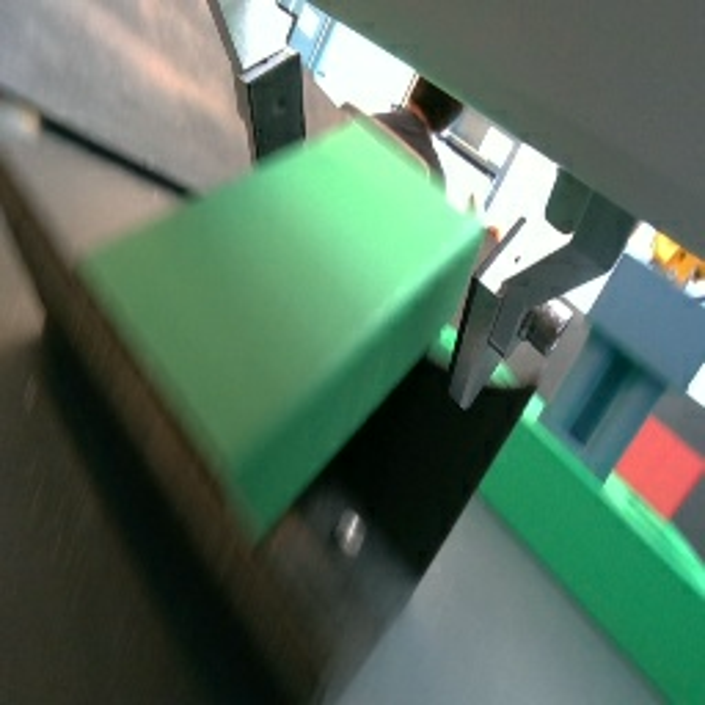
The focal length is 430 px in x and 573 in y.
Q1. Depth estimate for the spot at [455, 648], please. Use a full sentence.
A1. The range from the camera to the spot at [455, 648] is 6.0 inches.

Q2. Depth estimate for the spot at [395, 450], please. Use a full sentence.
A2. The range from the camera to the spot at [395, 450] is 6.1 inches.

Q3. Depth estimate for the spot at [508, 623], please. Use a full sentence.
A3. The range from the camera to the spot at [508, 623] is 7.4 inches.

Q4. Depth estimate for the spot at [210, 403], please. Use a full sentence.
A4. The range from the camera to the spot at [210, 403] is 3.3 inches.

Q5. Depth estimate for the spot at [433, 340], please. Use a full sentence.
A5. The range from the camera to the spot at [433, 340] is 5.8 inches.

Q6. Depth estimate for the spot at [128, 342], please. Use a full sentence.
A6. The range from the camera to the spot at [128, 342] is 3.5 inches.

